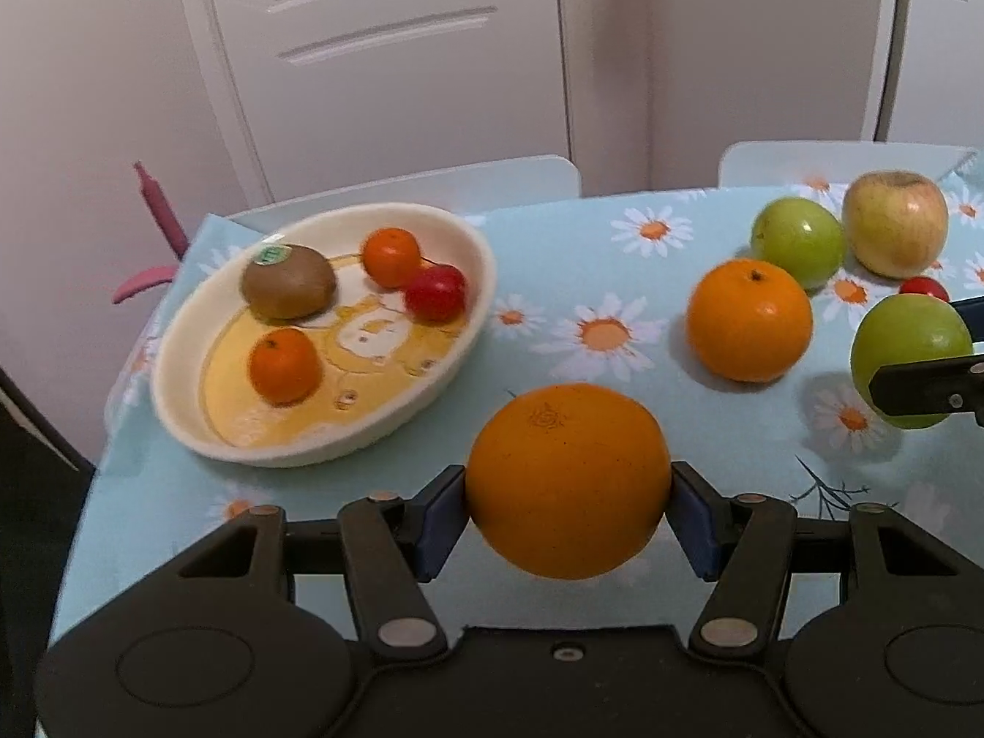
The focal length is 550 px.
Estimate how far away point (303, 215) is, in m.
0.349
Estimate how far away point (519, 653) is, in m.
0.058
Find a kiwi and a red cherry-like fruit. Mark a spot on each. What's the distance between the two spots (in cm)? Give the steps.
Kiwi: at (289, 281), depth ≈ 28.1 cm
Red cherry-like fruit: at (435, 293), depth ≈ 27.6 cm
Difference in the image plane ≈ 9.1 cm
Depth difference = 28.1 − 27.6 = 0.5 cm
Distance = √(difference in the image plane² + depth difference²) = √(9.1² + 0.5²) = 9.1 cm
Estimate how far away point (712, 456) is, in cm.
22.6
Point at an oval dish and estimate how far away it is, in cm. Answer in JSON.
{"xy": [474, 255], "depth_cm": 29.0}
